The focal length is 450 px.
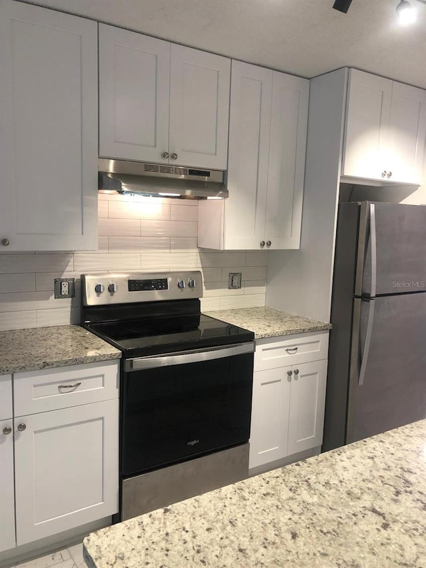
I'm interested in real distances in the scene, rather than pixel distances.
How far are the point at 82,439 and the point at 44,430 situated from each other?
17 cm

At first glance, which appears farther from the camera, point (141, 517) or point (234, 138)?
point (234, 138)

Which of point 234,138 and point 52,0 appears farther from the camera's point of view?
point 234,138

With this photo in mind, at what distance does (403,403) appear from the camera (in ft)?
9.35

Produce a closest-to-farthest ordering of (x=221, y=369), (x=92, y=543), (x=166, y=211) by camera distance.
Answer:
(x=92, y=543), (x=221, y=369), (x=166, y=211)

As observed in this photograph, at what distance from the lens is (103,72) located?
2129mm

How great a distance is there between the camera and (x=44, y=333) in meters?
2.27

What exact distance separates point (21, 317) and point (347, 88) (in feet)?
7.21

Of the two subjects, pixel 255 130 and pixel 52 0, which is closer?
pixel 52 0

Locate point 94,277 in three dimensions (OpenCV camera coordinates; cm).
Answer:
(-64, -4, 246)

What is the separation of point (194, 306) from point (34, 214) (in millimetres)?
1140

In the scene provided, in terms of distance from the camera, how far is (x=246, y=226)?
8.92ft

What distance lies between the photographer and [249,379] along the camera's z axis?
97.0 inches

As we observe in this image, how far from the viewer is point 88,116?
2121 mm

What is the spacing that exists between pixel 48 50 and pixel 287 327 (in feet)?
6.05

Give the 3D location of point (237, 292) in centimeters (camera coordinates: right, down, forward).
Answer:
(17, 6, 313)

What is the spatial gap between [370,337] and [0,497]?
200 centimetres

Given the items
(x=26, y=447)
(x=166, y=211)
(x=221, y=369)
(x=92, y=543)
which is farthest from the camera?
(x=166, y=211)

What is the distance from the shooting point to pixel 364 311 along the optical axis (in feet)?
8.40

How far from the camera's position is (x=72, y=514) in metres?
2.01

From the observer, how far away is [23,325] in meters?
2.34

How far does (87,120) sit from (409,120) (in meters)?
2.00

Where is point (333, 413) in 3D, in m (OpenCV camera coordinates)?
(0.74, 0.79, 2.79)
